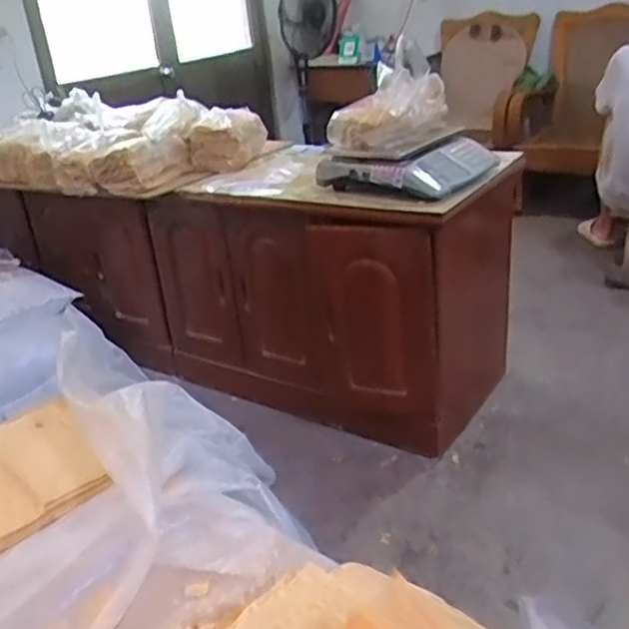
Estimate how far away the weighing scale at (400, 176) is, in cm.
170.2
